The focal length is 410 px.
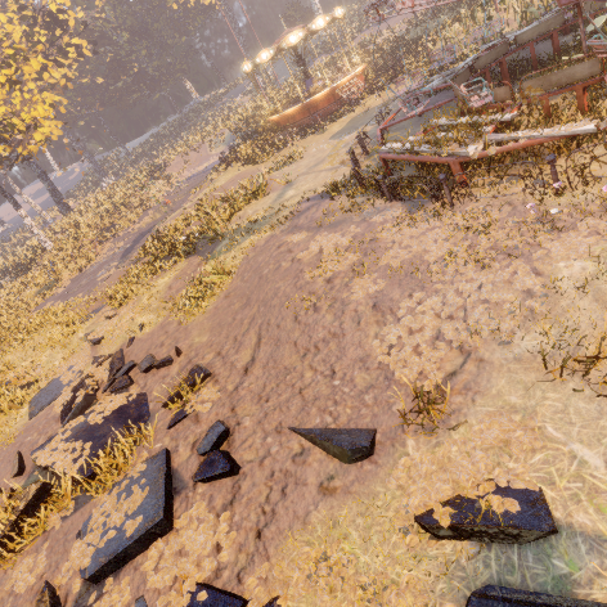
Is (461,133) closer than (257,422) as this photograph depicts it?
No

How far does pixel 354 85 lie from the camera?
2710 cm

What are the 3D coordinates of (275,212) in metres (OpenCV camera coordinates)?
(-0.94, -3.13, 13.99)

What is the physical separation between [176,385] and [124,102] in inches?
2625

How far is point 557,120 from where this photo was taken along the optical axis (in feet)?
30.8

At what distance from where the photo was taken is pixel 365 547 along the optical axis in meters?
4.37

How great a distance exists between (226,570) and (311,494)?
1.28 metres

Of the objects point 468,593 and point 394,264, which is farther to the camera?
point 394,264

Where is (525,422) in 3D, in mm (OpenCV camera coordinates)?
(2458, 1307, 4566)

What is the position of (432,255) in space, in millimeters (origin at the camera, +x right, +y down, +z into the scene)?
(2333, -883, 7354)

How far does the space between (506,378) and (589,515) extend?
5.63ft

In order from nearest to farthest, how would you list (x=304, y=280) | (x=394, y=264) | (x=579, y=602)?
(x=579, y=602) < (x=394, y=264) < (x=304, y=280)

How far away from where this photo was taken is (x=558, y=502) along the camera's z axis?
383 cm

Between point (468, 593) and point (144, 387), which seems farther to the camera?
point (144, 387)

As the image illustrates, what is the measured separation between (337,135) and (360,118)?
1.78 metres

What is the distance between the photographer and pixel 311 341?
7.56m

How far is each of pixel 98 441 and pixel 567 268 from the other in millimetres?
8744

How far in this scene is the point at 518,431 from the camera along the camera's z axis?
446 centimetres

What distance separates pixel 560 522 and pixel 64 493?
7.55 meters

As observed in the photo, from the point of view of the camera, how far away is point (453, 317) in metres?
6.15

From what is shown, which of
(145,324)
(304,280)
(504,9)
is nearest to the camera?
(304,280)

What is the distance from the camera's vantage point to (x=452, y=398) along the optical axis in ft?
17.3

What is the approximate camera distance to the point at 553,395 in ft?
15.2
